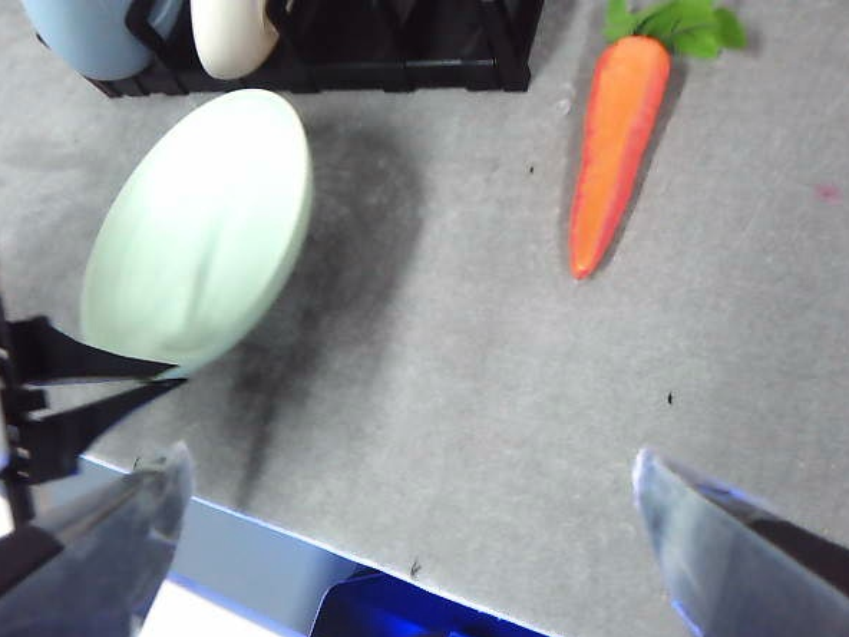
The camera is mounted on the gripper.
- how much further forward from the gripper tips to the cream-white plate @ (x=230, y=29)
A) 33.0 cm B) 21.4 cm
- A)
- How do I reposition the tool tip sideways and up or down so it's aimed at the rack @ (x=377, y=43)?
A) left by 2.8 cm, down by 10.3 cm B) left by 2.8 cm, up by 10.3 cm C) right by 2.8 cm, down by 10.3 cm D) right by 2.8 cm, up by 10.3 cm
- B)
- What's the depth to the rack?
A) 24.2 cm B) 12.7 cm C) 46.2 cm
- C)
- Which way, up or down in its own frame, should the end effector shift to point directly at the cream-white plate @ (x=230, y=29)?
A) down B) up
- B)
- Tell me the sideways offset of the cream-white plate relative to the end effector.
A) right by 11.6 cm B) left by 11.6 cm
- B)
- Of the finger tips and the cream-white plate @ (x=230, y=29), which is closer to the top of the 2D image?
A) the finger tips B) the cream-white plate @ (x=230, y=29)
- B)
